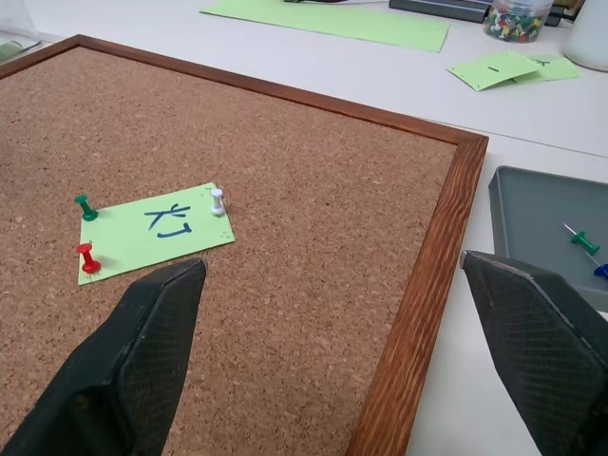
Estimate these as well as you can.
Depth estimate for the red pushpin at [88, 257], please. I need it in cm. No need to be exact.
Estimated at 17 cm.

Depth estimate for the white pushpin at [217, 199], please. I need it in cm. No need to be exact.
Estimated at 19 cm.

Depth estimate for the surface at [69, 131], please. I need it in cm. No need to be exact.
Estimated at 25 cm.

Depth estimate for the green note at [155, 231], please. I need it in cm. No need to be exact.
Estimated at 19 cm.

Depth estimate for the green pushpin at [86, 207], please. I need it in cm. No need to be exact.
Estimated at 19 cm.

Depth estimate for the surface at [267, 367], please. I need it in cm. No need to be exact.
Estimated at 15 cm.

